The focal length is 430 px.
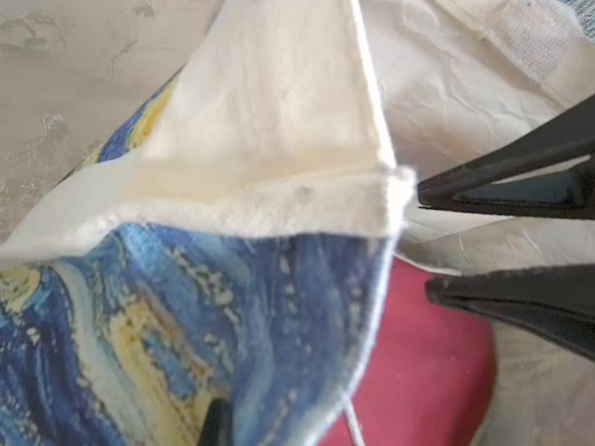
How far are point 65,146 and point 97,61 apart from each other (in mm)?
91

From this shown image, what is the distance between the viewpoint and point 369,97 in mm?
76

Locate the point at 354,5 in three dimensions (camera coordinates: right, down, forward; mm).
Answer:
(10, -39, 80)

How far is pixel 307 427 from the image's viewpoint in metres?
0.07

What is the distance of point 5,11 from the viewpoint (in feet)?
1.09

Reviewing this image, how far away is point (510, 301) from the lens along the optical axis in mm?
153

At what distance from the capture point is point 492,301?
0.16m

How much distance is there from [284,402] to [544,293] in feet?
0.33

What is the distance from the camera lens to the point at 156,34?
405 millimetres

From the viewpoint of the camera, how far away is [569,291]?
5.57 inches

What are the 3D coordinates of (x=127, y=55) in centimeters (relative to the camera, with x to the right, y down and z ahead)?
(-16.4, -15.2, 37.9)

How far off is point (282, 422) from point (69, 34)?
1.304ft

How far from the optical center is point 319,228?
0.08 metres

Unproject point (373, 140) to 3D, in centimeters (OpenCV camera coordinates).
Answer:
(1.2, -1.3, 7.4)

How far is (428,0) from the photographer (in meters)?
0.17
